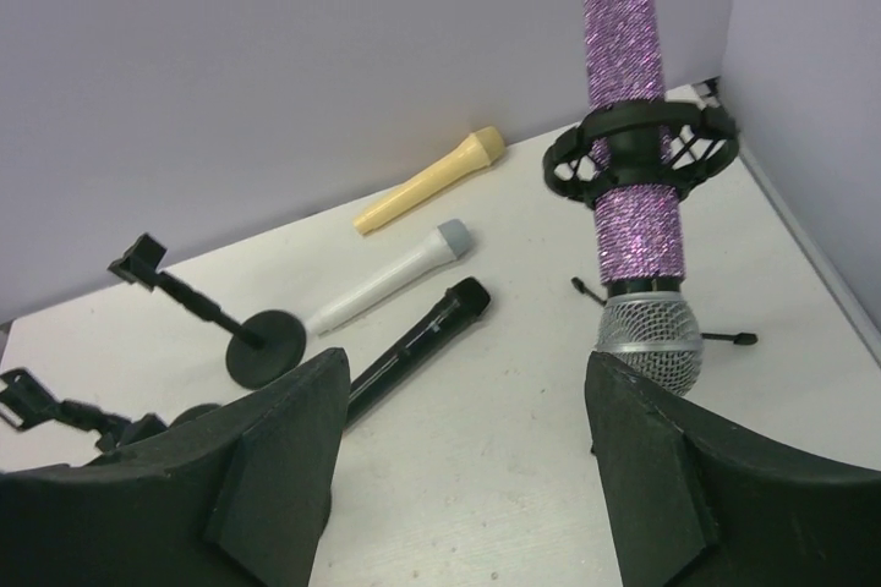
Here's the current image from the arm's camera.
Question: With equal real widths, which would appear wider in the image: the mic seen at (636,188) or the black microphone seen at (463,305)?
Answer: The mic.

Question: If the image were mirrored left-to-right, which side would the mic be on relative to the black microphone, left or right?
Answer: Left.

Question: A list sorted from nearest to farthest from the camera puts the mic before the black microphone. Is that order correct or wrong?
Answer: Correct.

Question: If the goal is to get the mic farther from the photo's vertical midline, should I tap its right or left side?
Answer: Left.

